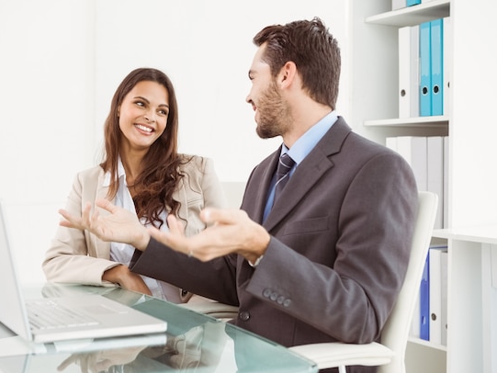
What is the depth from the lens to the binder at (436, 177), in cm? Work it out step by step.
Edge pixels: (435, 136), (435, 228)
Real span across the view ≈ 37.8 cm
Apparent span = 228 - 136 = 92 px
Focal length ≈ 720 px
Depth = focal length × real span / apparent span = 720 × 37.8 / 92 = 295.8 cm
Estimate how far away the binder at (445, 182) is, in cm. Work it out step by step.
Edge pixels: (445, 136), (445, 228)
Real span across the view ≈ 37.6 cm
Apparent span = 228 - 136 = 92 px
Depth = focal length × real span / apparent span = 720 × 37.6 / 92 = 294.3 cm
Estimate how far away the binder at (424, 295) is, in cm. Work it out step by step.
Edge pixels: (428, 249), (428, 340)
Real span across the view ≈ 38.2 cm
Apparent span = 340 - 249 = 91 px
Depth = focal length × real span / apparent span = 720 × 38.2 / 91 = 302.2 cm
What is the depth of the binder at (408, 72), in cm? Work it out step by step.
Edge pixels: (408, 26), (408, 117)
Real span across the view ≈ 39.2 cm
Apparent span = 117 - 26 = 91 px
Depth = focal length × real span / apparent span = 720 × 39.2 / 91 = 310.2 cm
